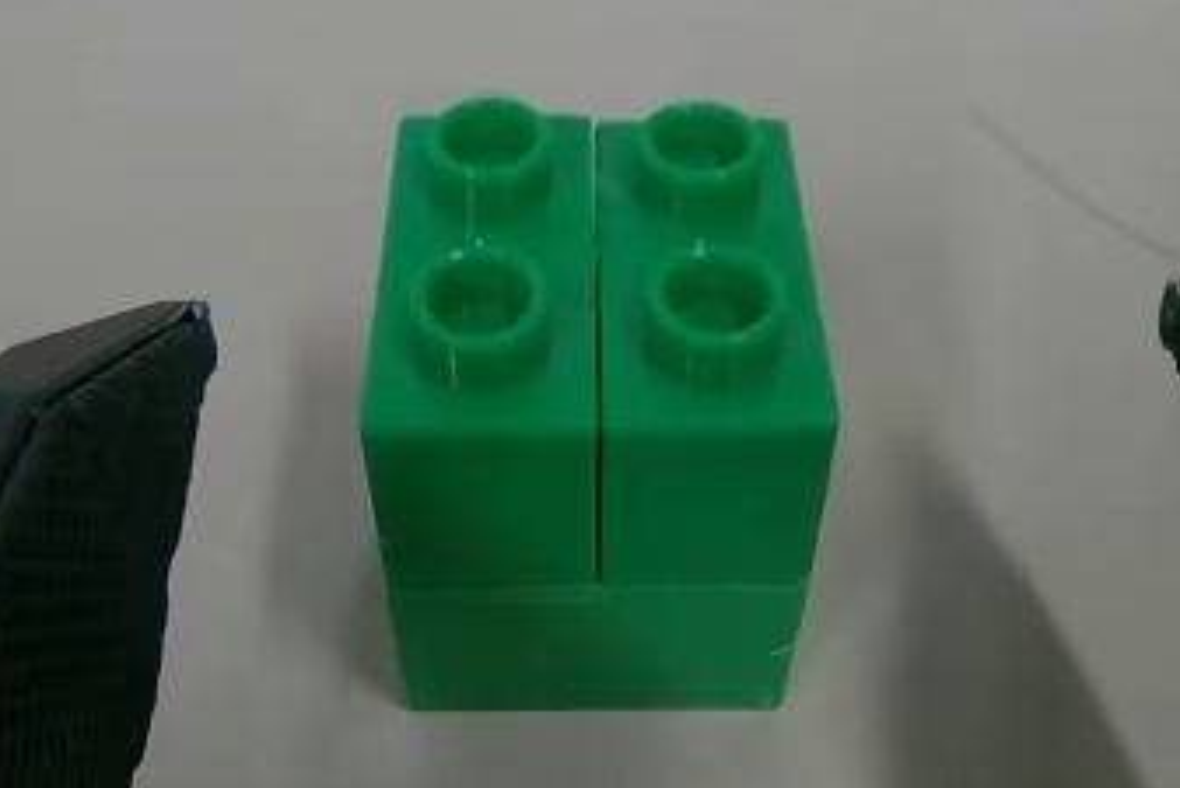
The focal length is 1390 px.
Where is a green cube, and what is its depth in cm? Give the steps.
Position in the image: (484, 316)
Opposite edges: (479, 99), (479, 583)
Size in pixels = 583 − 99 = 484 px
True size ≈ 3.7 cm
Distance from the camera = focal length × true size ÷ size in pixels = 1390 × 3.7 ÷ 484 = 10.6 cm
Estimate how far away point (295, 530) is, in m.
0.13
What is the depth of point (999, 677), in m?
0.12
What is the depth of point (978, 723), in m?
0.11
